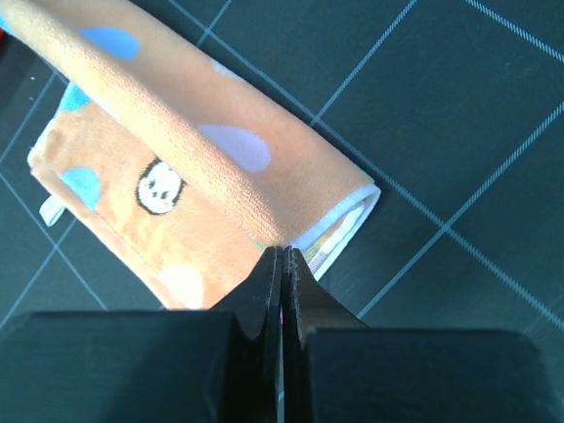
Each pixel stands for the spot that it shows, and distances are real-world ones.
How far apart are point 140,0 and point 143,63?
0.126 metres

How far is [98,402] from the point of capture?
3.0 cm

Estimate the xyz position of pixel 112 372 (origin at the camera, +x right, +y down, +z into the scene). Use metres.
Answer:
(-0.014, 0.013, 0.031)

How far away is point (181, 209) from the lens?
27.5cm

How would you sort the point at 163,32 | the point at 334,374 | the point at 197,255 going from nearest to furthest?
the point at 334,374 → the point at 163,32 → the point at 197,255

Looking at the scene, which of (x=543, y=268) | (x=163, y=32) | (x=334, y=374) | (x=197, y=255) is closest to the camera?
(x=334, y=374)

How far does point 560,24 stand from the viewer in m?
0.203

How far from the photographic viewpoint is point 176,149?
6.66 inches

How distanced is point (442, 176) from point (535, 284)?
0.076 m

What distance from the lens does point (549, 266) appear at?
20.0 centimetres

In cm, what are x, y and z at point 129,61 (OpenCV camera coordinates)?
(-8.4, -8.3, 21.2)

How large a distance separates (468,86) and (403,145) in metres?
0.049

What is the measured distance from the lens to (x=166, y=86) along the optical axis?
8.10 inches

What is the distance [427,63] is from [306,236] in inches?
5.54

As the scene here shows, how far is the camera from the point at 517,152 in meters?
0.208

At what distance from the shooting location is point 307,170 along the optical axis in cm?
18.4

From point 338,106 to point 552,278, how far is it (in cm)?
15.6

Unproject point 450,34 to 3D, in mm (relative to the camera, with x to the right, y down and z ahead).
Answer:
(99, -104, 222)

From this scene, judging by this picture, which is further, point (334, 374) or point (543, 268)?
point (543, 268)

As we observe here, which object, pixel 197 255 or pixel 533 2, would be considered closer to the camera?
pixel 533 2

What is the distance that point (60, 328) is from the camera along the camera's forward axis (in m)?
0.034

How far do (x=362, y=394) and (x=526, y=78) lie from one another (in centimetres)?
23.7

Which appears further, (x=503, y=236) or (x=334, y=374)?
(x=503, y=236)
